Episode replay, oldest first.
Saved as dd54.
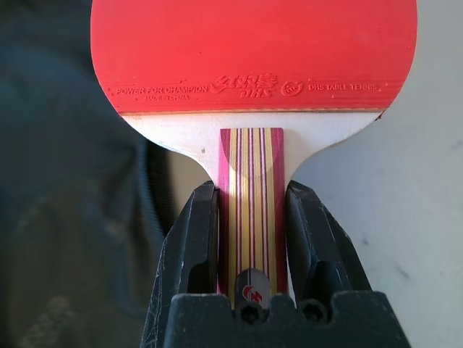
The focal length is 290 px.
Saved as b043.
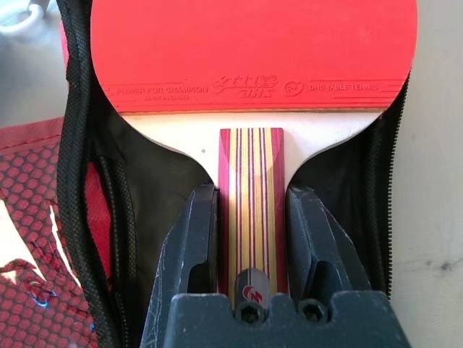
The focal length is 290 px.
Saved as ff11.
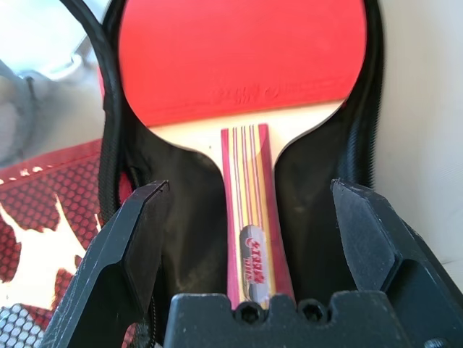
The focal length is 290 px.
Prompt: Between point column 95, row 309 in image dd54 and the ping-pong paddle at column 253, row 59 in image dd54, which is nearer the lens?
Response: The ping-pong paddle at column 253, row 59 in image dd54

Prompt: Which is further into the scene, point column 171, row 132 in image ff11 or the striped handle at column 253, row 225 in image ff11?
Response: Point column 171, row 132 in image ff11

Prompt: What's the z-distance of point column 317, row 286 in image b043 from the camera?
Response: ~9 centimetres

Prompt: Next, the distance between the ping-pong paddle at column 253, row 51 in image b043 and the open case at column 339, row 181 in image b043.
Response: ~7 centimetres

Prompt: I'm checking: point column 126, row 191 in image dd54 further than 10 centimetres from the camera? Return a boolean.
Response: True

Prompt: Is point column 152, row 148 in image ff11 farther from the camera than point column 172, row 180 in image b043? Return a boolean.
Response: True

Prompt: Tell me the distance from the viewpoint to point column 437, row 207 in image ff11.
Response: ~13 centimetres

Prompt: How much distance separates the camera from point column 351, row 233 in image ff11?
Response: ~10 centimetres

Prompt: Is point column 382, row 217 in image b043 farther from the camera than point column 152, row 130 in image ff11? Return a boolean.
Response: False

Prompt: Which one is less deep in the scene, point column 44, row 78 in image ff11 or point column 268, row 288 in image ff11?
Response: Point column 268, row 288 in image ff11

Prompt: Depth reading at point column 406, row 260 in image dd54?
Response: ~16 centimetres

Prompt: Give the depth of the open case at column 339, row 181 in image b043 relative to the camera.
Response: ~14 centimetres

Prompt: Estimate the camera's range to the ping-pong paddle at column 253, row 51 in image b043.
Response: ~12 centimetres

